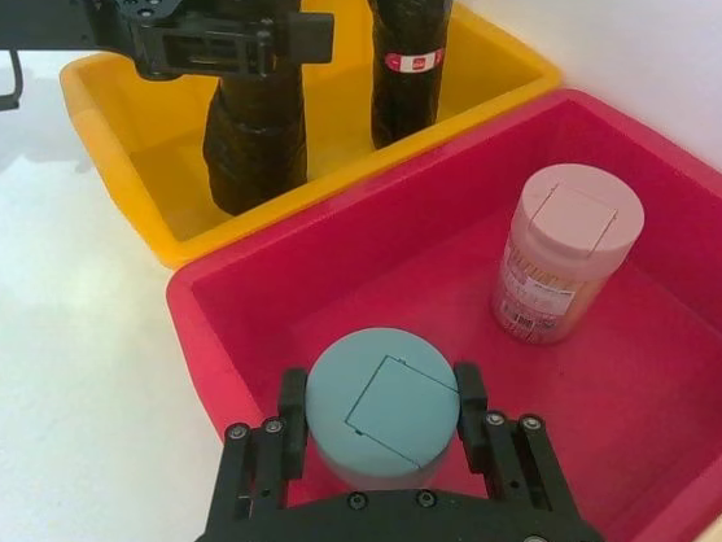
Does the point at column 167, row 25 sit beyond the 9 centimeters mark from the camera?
Yes.

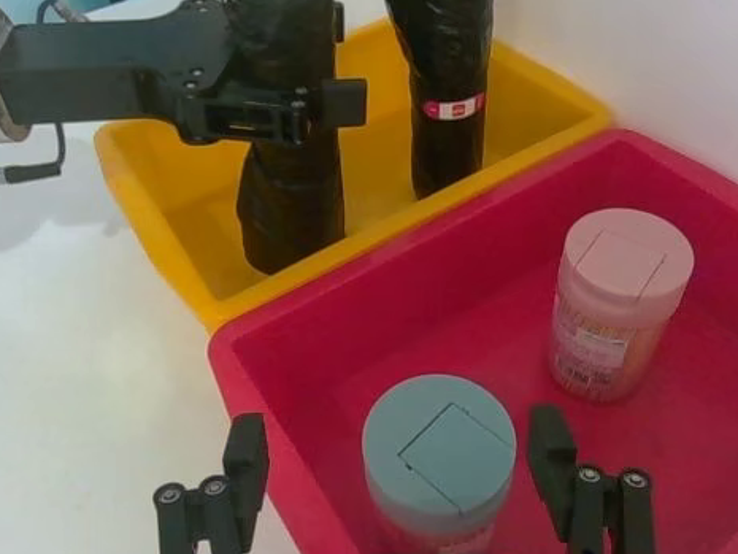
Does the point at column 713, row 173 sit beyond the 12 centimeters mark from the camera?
Yes.

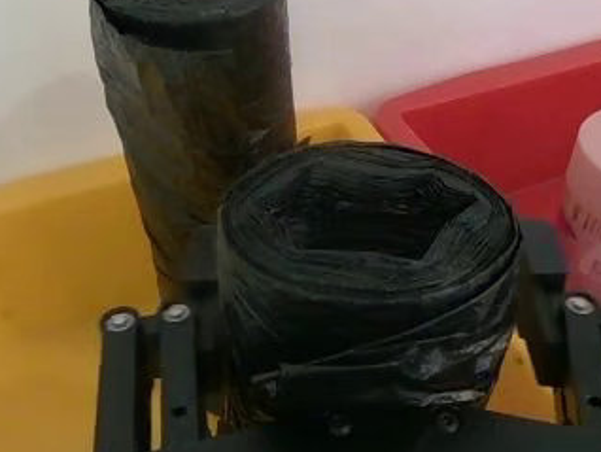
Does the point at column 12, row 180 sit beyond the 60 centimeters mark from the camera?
No.

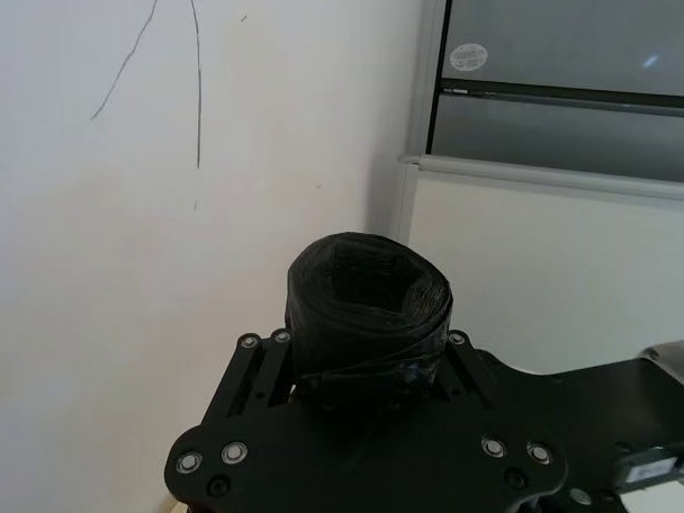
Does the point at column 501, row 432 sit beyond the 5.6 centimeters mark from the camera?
Yes.

